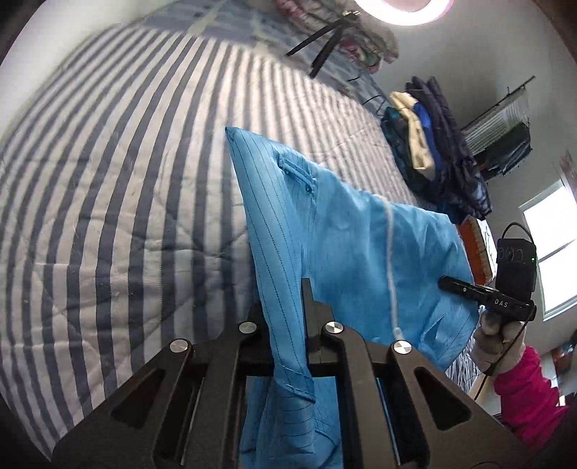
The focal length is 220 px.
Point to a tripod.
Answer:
(330, 45)

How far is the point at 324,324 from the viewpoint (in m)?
0.08

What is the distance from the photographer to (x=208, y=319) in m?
0.13

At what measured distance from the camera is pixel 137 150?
141 millimetres

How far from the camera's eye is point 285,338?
7.2 cm

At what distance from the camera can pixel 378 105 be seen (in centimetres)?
64.7

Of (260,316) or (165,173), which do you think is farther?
(165,173)

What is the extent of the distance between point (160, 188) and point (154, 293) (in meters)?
0.08

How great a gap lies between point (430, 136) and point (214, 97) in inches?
16.01

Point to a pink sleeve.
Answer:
(530, 389)

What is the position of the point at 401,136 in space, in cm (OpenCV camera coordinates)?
(25.6, -21.2, 42.7)

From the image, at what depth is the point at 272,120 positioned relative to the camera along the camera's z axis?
0.830 feet

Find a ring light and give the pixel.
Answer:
(399, 14)

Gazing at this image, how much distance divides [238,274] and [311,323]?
3.42 inches

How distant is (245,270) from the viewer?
15.9 cm

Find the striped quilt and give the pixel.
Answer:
(126,180)

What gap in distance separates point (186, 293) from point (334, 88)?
1.880 feet

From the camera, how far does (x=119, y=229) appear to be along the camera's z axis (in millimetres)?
115

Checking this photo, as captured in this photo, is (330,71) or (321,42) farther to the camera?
(321,42)

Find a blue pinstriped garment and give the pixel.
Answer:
[360, 252]

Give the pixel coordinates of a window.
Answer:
(551, 252)

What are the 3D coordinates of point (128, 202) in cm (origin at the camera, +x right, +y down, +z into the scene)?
(-11.3, -1.9, 12.5)

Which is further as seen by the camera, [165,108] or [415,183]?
[415,183]
